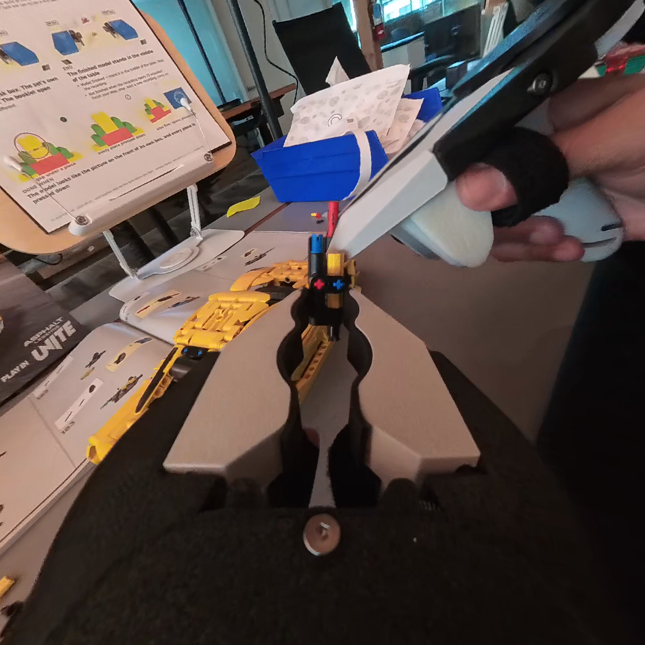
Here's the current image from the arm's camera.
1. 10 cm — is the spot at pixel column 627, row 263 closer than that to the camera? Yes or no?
No.
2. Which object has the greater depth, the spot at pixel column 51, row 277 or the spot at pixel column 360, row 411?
The spot at pixel column 51, row 277.
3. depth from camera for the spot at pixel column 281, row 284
31.7 cm.
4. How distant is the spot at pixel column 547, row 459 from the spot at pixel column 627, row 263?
16.9 cm.
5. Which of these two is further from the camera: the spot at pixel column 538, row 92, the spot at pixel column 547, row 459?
The spot at pixel column 547, row 459.
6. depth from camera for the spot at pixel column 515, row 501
5.7 cm.
